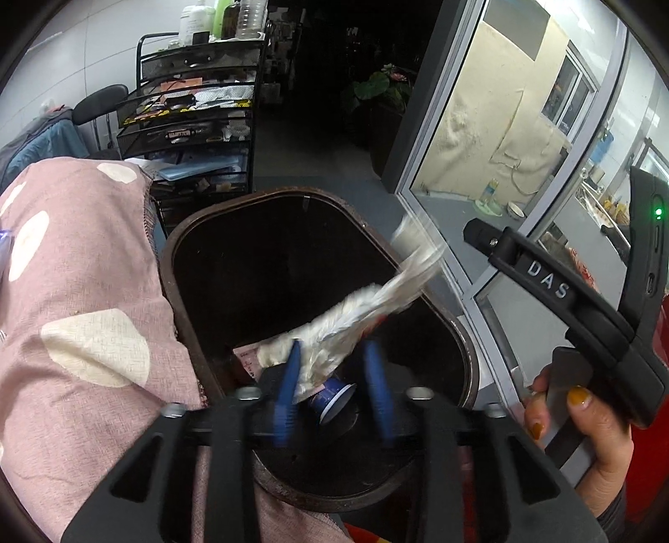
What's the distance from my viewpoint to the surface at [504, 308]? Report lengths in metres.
0.974 meters
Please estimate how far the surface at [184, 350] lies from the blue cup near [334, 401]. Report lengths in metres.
0.298 meters
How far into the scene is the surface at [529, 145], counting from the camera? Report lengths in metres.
1.340 meters
